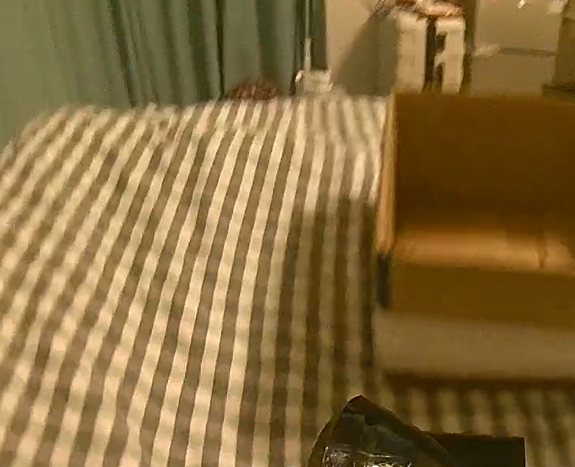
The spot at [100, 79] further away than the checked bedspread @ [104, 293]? Yes
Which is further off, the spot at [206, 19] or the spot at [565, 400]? The spot at [206, 19]
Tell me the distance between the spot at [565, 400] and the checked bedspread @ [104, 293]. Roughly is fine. Approximately 29 cm
